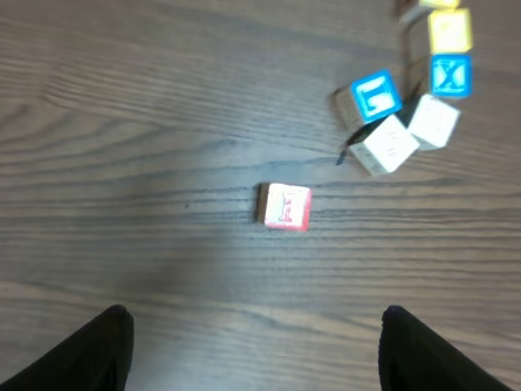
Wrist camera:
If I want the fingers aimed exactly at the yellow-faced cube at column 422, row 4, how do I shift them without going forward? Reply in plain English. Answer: Move the gripper 4.8 in to the right and 2.9 in up.
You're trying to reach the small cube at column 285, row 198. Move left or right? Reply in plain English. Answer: Should be right.
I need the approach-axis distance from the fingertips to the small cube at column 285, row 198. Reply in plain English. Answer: 6.1 in from the fingertips.
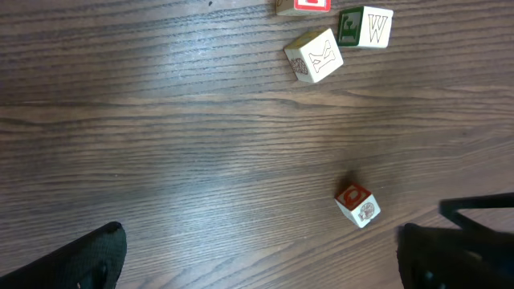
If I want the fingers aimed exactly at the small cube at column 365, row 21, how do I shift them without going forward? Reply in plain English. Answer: Move the gripper 3.3 in to the right and 2.8 in up.
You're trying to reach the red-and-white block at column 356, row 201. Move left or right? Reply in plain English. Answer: Should be right.
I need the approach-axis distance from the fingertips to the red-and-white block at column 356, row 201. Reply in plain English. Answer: 5.8 in from the fingertips.
